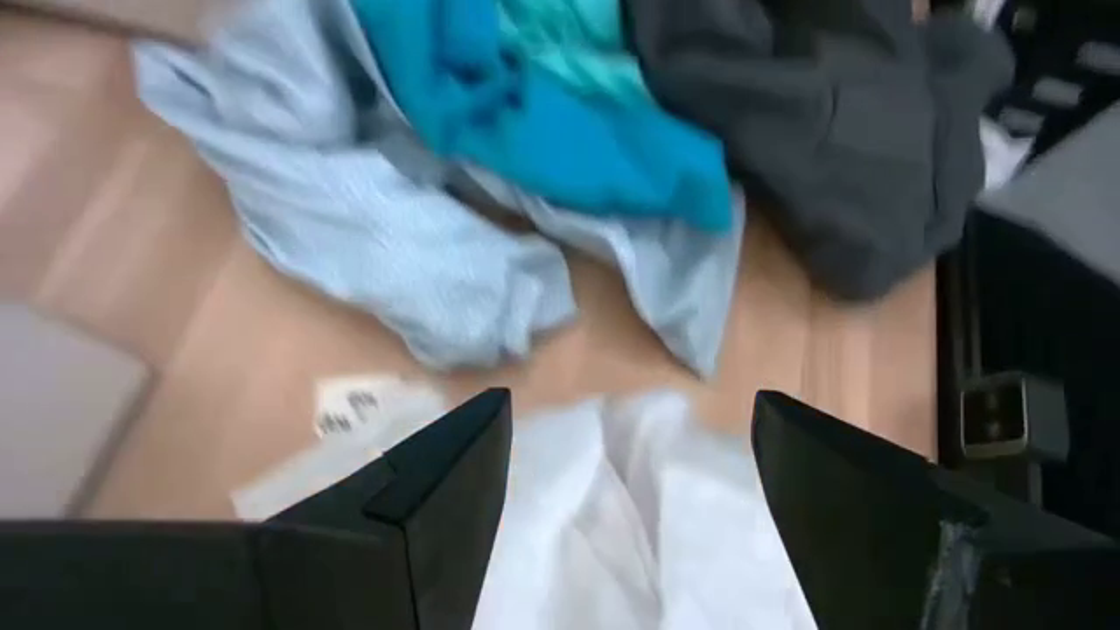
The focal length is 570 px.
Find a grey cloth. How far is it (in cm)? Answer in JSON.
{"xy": [282, 105], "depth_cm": 29.5}
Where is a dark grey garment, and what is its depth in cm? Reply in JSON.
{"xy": [837, 93], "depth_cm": 32.2}
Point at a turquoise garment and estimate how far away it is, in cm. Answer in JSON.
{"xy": [604, 156], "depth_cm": 31.9}
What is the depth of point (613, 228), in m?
0.354
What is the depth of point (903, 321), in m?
0.403
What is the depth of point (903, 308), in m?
0.407
